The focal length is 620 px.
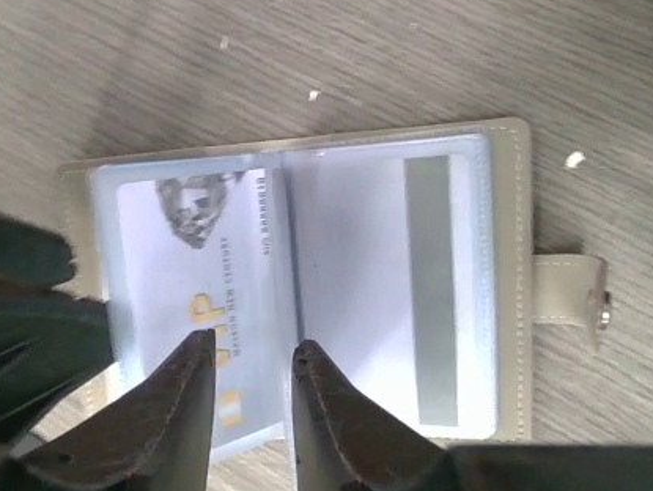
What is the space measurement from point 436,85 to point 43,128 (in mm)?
140

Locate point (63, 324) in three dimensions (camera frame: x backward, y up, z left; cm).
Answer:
(-15.1, -2.0, 6.7)

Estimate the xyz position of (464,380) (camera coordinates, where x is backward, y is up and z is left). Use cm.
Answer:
(-19.4, -4.2, -4.2)

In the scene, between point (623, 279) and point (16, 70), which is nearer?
point (623, 279)

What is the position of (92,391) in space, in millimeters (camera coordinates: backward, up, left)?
(-234, -58, 93)

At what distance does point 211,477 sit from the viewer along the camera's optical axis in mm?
229

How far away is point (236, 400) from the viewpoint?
19.8cm

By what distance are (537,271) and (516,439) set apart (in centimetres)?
5.4

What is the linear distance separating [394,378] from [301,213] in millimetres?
61

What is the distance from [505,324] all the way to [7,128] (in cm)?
19.0

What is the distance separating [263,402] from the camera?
0.20 metres

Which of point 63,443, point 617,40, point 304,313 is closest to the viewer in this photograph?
point 63,443

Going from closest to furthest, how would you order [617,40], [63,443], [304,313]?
[63,443]
[617,40]
[304,313]

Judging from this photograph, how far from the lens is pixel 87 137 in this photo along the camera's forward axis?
0.711 ft

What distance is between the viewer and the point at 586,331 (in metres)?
0.19

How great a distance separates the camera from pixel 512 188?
0.625 ft

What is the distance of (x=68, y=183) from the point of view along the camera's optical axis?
221 mm

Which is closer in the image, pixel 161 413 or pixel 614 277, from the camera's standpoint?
pixel 161 413

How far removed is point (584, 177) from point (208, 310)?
118 millimetres

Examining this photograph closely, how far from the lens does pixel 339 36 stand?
0.20 meters

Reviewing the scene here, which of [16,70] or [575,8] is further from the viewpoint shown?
[16,70]

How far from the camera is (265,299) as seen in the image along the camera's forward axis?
0.20 m

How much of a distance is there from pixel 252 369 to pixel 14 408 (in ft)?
0.25
